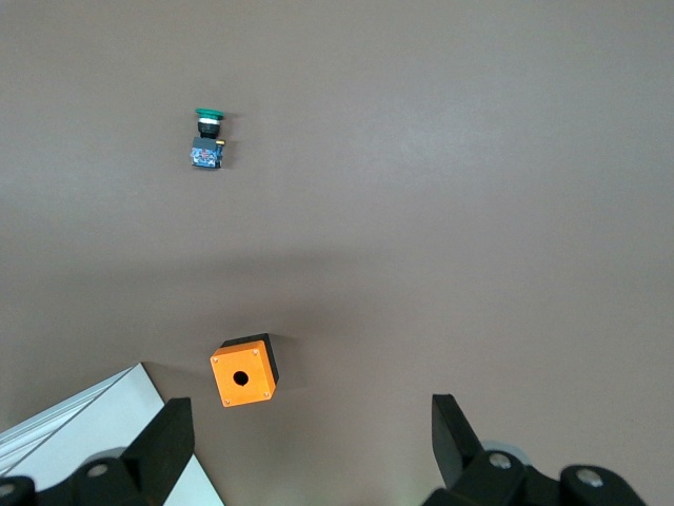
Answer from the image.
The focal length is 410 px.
Query: Which way is the orange box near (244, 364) from the gripper, left or right? Tell me briefly.
Result: My answer: left.
Query: Estimate how far the metal bolt near (586, 474) sits to the left or right of the gripper tips. Tell me briefly.
Result: Should be 2.7 inches to the right.
Query: Would moving the gripper 10 inches in its pointing direction leave it still before the orange box? (Y/N)
Result: Y
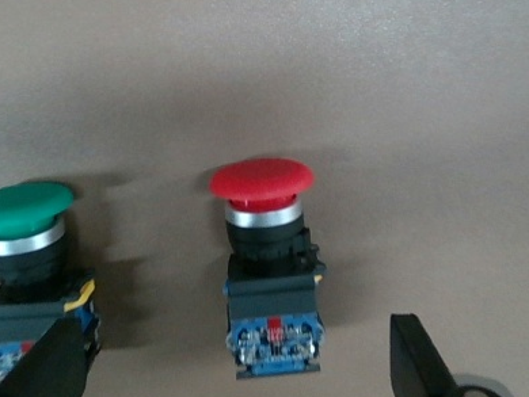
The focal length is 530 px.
Query: Which way is the green-capped button near (22, 210) from the gripper, left or right? Tell me briefly.
Result: My answer: left.
Query: Estimate how far the red button near (263, 183) sits to the left or right of the gripper tips. Tell me briefly.
Result: Should be 0.3 inches to the right.
Query: Would moving the gripper 2 inches in its pointing direction leave it still before the red button near (263, 183)? (Y/N)
Result: N
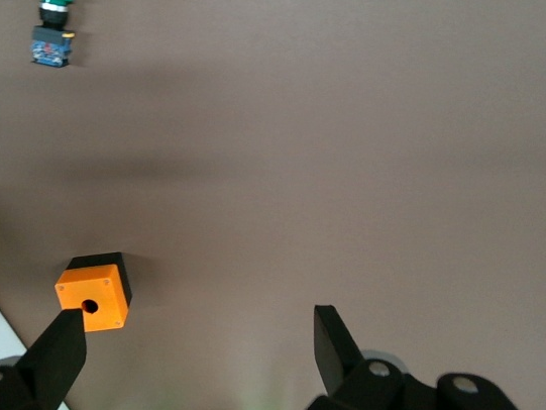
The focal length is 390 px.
Query: Which way is the orange box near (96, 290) from the gripper, left or right? Tell me briefly.
Result: My answer: left.
Query: Would moving the gripper 7.7 inches in its pointing direction leave it still before the orange box? (Y/N)
Result: Y
